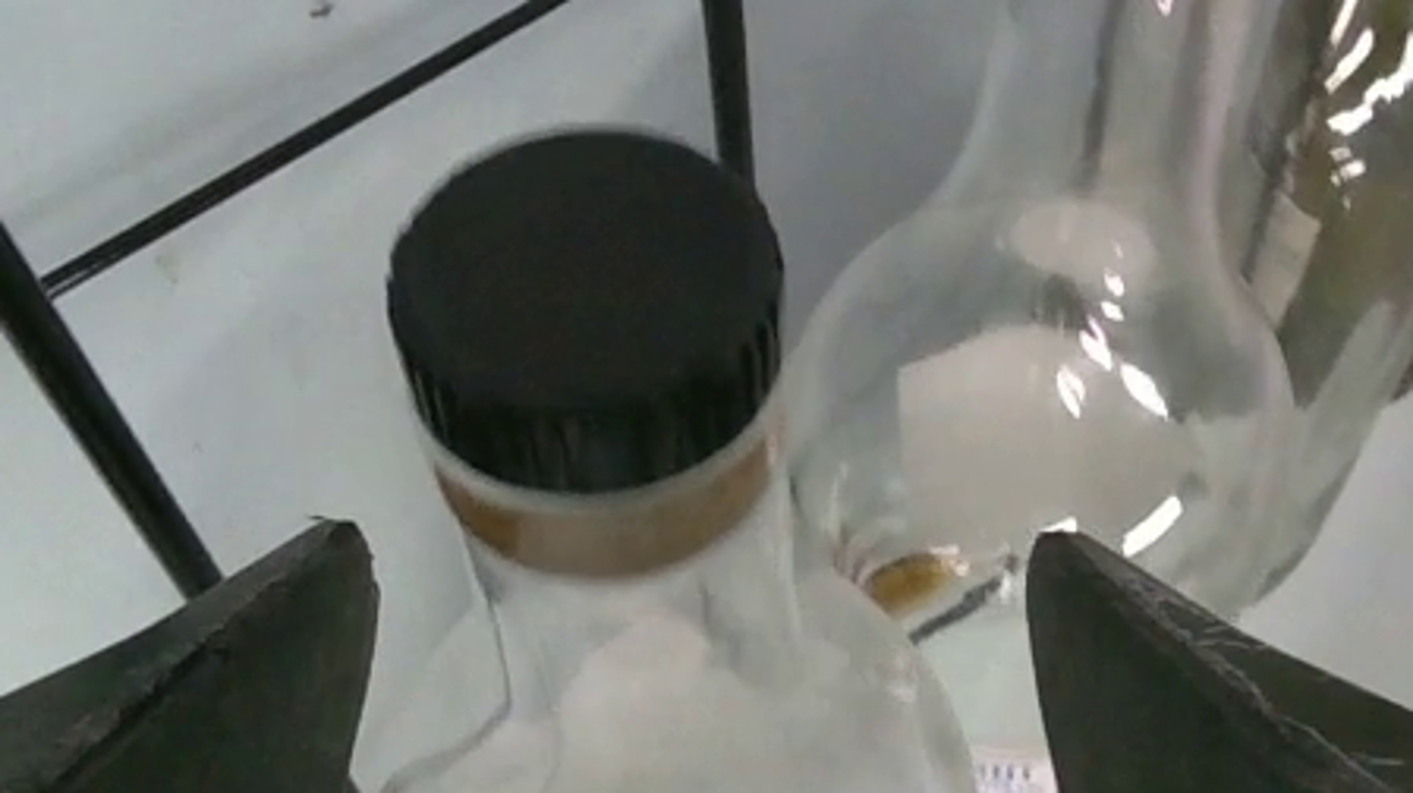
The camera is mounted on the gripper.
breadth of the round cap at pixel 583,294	2.7 cm
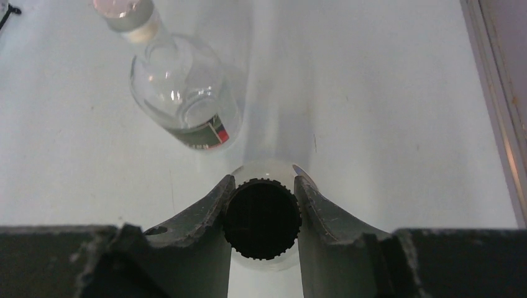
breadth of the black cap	2.8 cm
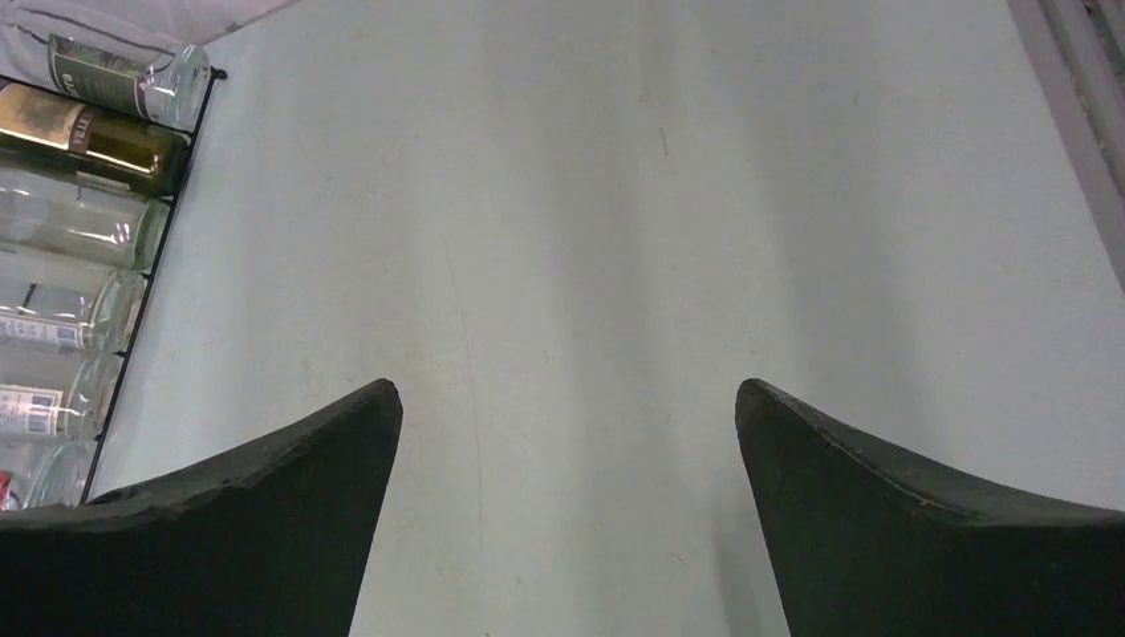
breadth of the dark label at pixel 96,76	5.1 cm
